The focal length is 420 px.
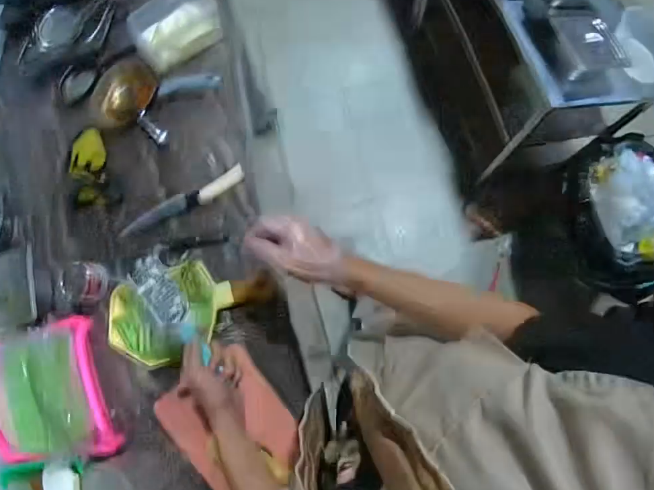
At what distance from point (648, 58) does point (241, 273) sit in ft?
3.881

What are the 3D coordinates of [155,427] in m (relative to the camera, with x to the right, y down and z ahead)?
(-0.339, 0.344, 0.691)

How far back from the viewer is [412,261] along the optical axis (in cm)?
141.4

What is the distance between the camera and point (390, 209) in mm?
1468

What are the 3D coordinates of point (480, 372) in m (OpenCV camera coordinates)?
(0.096, 0.081, 0.241)

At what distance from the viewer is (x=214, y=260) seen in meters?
0.754

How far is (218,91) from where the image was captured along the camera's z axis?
2.604 ft

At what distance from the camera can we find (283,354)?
0.692 m

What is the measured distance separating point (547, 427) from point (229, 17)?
983mm

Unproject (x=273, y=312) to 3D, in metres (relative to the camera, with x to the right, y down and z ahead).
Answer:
(-0.091, 0.112, 0.682)

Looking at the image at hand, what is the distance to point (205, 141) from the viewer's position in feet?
2.527

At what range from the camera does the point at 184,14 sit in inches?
32.26

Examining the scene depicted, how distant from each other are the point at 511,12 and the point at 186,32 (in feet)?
2.505

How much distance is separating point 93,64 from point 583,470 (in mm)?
1092

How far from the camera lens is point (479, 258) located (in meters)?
1.532

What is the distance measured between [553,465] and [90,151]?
934 mm

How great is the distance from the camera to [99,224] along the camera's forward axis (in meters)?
0.763
